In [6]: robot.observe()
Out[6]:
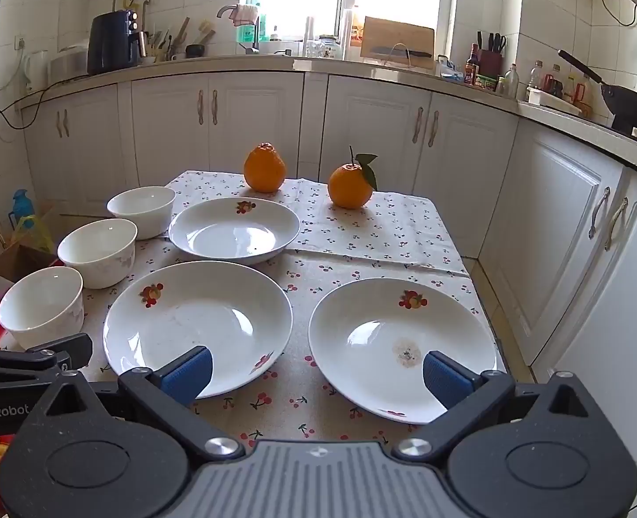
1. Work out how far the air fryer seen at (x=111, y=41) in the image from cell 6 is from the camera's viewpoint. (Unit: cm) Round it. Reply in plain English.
The depth is 100 cm.
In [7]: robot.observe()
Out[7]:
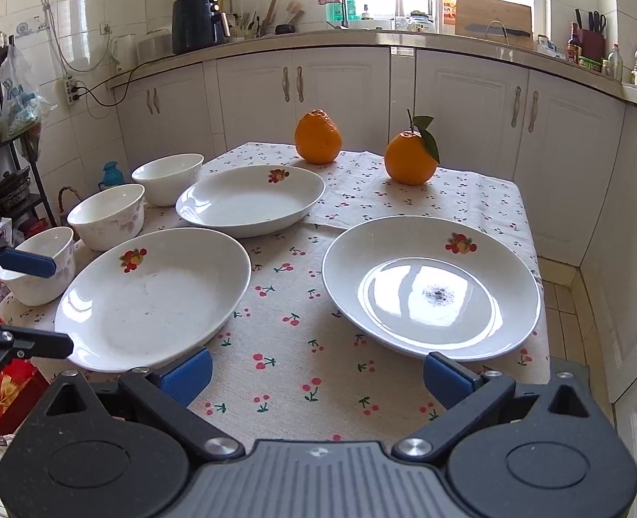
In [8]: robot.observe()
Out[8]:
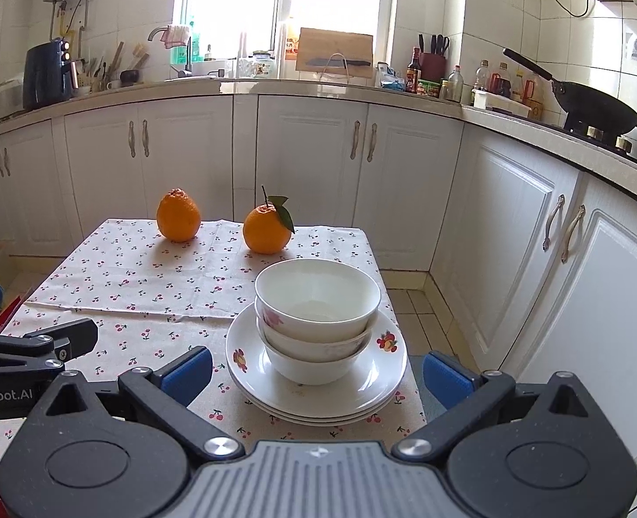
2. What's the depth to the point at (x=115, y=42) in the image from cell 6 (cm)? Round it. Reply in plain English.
About 101 cm.
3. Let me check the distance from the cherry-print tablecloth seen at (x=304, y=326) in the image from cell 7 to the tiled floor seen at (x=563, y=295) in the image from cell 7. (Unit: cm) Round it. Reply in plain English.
That's roughly 124 cm.
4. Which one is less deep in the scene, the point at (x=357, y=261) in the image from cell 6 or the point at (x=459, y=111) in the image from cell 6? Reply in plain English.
The point at (x=357, y=261) in the image from cell 6, it seems.
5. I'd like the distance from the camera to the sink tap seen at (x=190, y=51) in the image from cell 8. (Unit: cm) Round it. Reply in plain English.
I'd say 121 cm.
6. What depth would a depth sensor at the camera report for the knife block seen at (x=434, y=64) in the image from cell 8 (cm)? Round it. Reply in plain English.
129 cm or so.
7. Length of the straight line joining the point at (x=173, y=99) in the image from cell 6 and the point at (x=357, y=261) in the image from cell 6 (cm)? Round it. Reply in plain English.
Straight line: 114 cm.
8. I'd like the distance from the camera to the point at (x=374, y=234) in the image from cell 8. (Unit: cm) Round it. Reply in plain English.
132 cm or so.
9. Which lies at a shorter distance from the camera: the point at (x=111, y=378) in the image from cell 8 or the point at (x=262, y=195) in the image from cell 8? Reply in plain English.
I'd say the point at (x=111, y=378) in the image from cell 8.
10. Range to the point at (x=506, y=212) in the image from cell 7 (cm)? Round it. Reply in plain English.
That's 41 cm.
